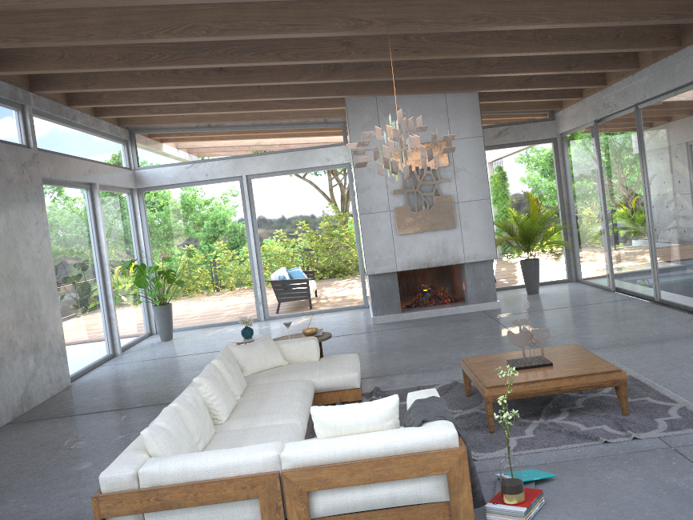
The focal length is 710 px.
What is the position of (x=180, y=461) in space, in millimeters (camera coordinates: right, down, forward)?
(-875, 1062, 3806)

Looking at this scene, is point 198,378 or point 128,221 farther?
point 128,221

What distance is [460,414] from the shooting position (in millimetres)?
5696

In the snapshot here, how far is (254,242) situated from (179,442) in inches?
355

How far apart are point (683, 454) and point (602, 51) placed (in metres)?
5.12

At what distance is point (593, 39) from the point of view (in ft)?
25.6

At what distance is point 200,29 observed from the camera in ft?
21.9

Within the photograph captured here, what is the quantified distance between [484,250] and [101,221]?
5.92 metres

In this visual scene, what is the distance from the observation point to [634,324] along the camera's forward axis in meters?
8.42

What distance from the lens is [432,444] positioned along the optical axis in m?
3.74

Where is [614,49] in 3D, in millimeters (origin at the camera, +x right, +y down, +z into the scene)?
(3004, -2366, 7818)

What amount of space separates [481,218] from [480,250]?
495 millimetres

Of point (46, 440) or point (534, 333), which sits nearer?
point (534, 333)

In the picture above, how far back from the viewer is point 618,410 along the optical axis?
5288mm

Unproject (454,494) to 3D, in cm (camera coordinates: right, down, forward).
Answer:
(57, 123, 373)

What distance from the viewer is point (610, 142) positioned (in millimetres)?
10752

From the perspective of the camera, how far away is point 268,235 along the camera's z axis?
42.9ft

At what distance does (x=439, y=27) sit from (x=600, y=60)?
11.0 ft

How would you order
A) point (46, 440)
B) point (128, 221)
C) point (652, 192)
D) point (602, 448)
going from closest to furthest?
1. point (602, 448)
2. point (46, 440)
3. point (652, 192)
4. point (128, 221)

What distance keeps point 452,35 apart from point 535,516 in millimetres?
5610

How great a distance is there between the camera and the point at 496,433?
514cm

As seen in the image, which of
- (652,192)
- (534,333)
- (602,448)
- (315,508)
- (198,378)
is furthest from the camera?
(652,192)
